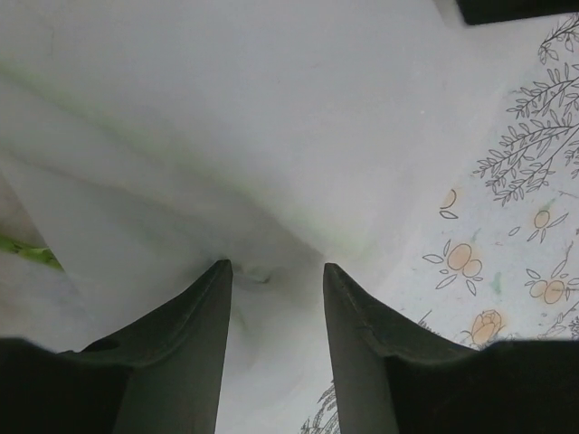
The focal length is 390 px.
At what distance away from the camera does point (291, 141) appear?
0.466ft

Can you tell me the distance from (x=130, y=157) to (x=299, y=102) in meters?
0.06

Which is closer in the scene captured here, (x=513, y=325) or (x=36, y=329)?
(x=36, y=329)

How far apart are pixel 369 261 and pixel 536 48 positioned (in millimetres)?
108

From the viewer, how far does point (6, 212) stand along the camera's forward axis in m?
0.13

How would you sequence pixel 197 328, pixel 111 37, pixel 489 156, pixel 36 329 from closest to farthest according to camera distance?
pixel 197 328 < pixel 111 37 < pixel 36 329 < pixel 489 156

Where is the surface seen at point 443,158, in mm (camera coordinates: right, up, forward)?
(63, 24, 158)

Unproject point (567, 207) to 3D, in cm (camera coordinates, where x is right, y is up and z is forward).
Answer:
(12.9, 0.4, 17.9)

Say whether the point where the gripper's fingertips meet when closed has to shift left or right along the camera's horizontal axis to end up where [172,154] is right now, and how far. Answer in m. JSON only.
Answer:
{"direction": "left", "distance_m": 0.037}

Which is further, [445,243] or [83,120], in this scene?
[445,243]

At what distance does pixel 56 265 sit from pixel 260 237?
74 millimetres

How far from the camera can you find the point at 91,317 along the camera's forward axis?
145mm

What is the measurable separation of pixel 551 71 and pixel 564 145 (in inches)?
1.29

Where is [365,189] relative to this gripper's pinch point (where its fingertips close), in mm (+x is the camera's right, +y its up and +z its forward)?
(34, 31, 5)

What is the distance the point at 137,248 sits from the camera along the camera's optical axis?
0.14 meters

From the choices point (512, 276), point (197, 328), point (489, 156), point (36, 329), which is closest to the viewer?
point (197, 328)

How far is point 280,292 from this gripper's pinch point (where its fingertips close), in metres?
0.01

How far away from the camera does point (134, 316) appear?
0.488 feet

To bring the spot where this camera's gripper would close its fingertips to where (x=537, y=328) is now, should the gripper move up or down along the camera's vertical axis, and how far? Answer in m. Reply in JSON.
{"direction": "down", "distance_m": 0.037}

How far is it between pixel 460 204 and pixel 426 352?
11.2 cm

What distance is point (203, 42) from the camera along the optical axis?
0.13 metres

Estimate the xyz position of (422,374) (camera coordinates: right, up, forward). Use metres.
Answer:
(0.016, -0.019, 0.046)

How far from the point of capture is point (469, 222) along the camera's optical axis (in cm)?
17.0

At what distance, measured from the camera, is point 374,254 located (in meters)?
0.16

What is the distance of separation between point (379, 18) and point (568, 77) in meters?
0.09

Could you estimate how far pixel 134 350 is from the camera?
0.07 m

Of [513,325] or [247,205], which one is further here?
[513,325]
